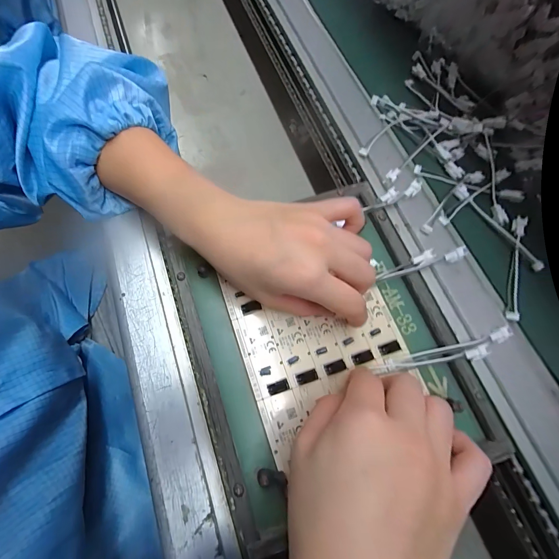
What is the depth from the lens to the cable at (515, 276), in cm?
26.2
